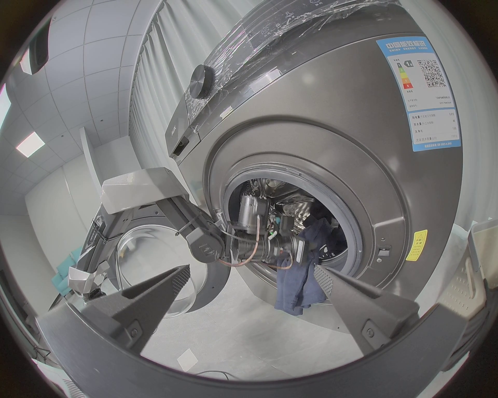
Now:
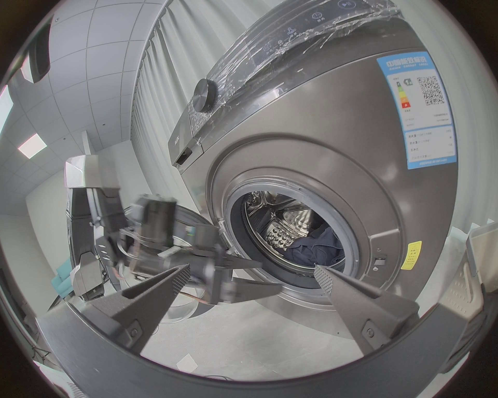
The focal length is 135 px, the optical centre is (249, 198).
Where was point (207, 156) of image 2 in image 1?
[204, 144]
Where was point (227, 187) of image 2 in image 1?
[225, 176]
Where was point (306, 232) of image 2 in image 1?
[305, 225]
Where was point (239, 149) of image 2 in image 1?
[236, 135]
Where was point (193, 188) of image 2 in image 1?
[191, 179]
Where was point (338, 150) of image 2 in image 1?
[339, 132]
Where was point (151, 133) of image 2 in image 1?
[149, 128]
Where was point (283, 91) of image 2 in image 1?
[282, 72]
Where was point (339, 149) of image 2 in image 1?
[341, 131]
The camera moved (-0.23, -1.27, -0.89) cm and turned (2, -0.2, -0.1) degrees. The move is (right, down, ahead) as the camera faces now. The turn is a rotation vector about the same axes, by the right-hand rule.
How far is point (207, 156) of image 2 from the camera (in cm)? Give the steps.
In image 1: (204, 144)
Lens distortion: small
Without the rotation = (204, 144) rotated by (-2, 0.2, 0.1) degrees = (205, 149)
Shift in y = 149 - 156 = -7 px, too small to triangulate
Depth by eye ≈ 27.7 cm
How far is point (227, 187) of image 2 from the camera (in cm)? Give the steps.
In image 1: (225, 176)
Lens distortion: small
Without the rotation = (225, 176) rotated by (-2, 0.2, 0.1) degrees = (226, 181)
Shift in y = 181 - 187 = -6 px, too small to triangulate
Depth by eye ≈ 30.3 cm
